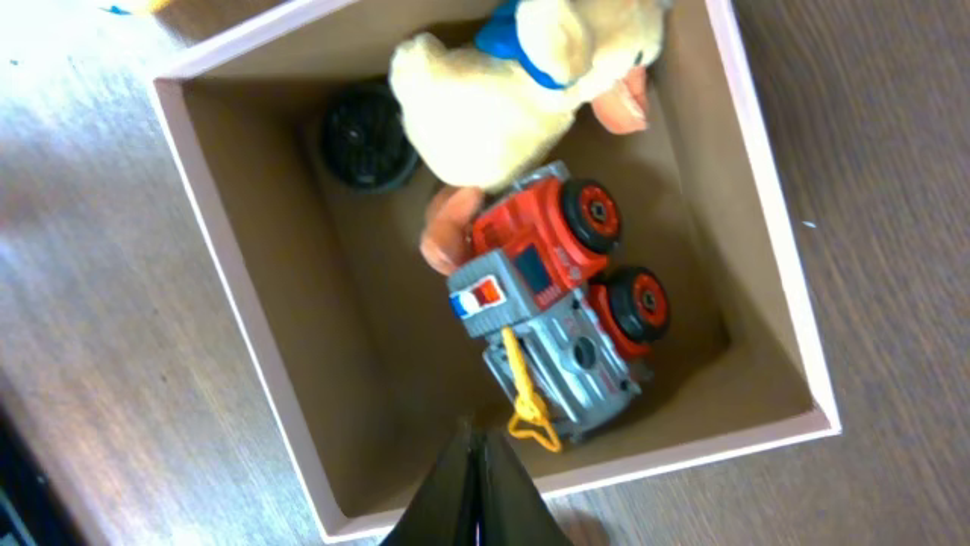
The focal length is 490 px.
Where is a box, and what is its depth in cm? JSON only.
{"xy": [366, 355], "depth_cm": 26.6}
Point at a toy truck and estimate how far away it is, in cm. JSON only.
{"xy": [587, 319], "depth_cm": 20.2}
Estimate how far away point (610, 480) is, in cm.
17.0
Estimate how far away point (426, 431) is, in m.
0.28
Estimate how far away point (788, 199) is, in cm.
24.3
